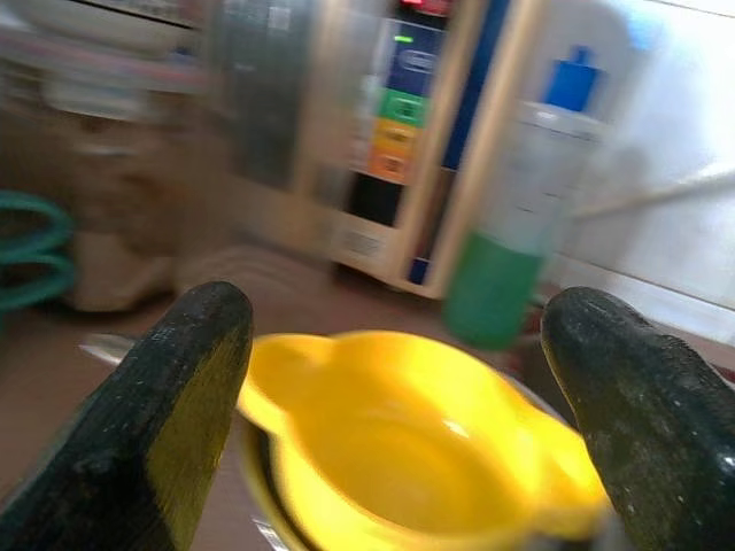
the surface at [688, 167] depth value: 0.427 m
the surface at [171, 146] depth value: 0.239 m
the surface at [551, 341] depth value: 0.095 m
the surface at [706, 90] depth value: 0.406 m
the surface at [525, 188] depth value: 0.296 m
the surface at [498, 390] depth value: 0.207 m
